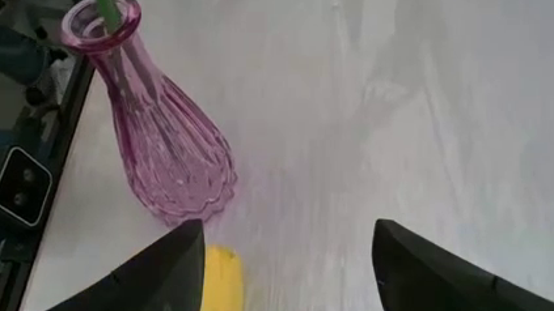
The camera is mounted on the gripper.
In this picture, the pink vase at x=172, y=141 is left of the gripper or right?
left
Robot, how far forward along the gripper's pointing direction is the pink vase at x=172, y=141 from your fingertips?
12.9 centimetres
